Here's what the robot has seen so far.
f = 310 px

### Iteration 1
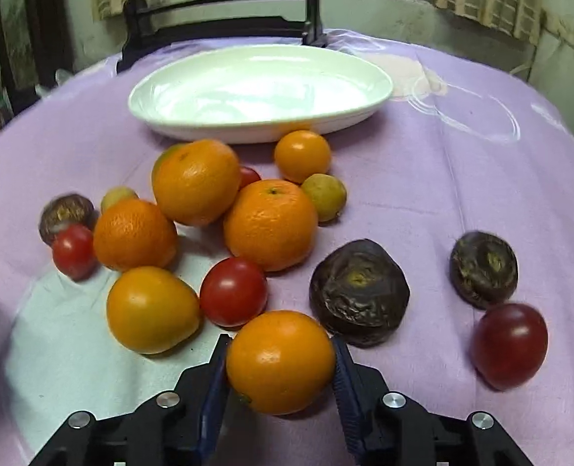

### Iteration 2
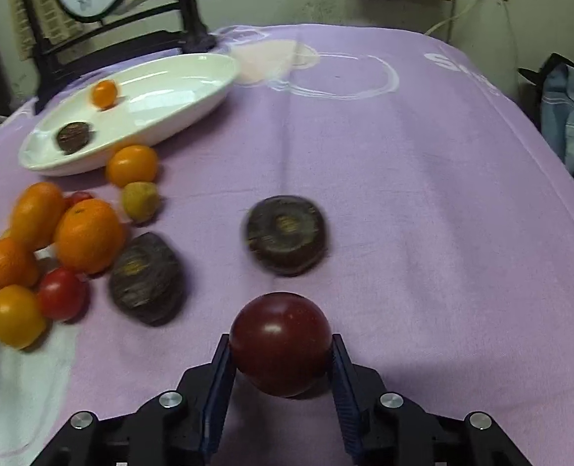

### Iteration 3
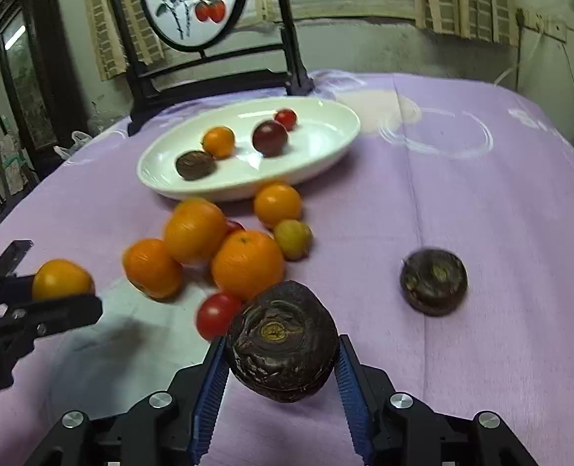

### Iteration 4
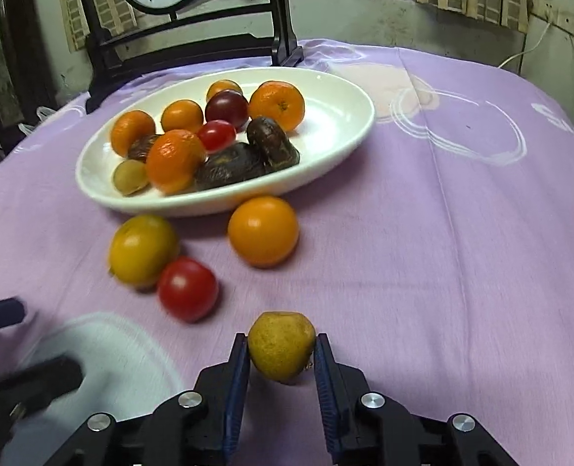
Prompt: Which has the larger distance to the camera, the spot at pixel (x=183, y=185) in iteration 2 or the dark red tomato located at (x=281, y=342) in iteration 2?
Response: The spot at pixel (x=183, y=185) in iteration 2

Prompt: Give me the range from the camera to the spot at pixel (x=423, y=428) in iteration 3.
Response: 2.3 in

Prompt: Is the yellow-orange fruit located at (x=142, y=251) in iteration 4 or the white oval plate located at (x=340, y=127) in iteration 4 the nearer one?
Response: The yellow-orange fruit

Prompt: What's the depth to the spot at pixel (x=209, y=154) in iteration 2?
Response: 9.1 in

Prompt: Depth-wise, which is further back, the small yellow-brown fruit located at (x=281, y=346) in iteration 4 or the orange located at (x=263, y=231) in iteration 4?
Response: The orange

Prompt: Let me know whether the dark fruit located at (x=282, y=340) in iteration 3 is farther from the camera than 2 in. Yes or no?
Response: Yes

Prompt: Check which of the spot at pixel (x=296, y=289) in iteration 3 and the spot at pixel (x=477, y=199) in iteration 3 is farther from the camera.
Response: The spot at pixel (x=477, y=199) in iteration 3

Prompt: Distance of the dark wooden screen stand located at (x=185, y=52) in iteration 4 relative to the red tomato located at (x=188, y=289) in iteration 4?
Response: 17.5 in

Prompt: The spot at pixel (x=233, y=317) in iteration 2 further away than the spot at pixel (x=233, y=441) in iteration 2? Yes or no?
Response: Yes

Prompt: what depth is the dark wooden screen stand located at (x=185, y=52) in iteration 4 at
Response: 16.3 in

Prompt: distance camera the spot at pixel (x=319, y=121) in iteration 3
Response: 14.9 in

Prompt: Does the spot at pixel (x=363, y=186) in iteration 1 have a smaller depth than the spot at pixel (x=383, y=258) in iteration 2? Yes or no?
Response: No

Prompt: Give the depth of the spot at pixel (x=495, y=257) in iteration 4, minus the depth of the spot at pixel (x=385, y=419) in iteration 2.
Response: 3.3 in

